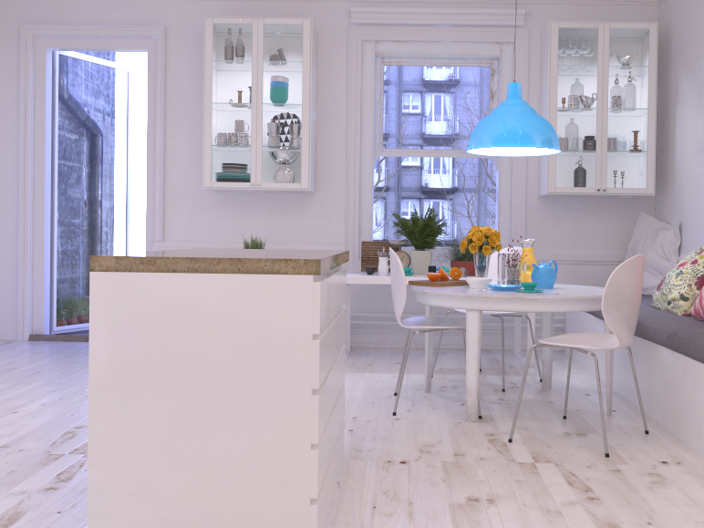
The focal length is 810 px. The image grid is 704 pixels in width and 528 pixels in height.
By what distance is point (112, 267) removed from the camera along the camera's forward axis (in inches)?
91.7

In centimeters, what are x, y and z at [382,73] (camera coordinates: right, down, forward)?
(25, -157, 663)

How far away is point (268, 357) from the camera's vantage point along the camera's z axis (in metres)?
2.31

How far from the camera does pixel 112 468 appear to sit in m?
2.35

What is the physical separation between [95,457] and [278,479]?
1.72 feet

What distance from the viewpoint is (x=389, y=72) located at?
663cm

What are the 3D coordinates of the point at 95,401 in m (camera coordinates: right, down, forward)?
(-0.72, 0.39, 2.34)

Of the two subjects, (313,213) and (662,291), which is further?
(313,213)

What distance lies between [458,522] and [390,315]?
3.93m

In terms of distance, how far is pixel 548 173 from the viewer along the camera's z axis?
19.8 feet

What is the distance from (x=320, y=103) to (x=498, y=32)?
154 centimetres

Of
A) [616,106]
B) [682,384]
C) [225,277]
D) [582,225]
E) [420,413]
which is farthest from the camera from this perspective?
[582,225]

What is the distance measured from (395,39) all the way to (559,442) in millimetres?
3944

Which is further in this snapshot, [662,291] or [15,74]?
[15,74]

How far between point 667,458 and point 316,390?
176 cm

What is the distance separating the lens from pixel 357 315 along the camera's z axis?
651cm

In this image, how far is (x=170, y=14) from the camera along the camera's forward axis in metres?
6.58

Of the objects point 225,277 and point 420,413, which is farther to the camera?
point 420,413

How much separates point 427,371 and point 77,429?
1903 mm

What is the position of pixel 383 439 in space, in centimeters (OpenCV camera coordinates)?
(14, 78, 363)

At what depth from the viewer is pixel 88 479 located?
7.72ft

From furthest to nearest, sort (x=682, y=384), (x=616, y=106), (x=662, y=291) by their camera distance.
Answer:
(x=616, y=106)
(x=662, y=291)
(x=682, y=384)

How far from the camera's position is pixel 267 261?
2.30 m
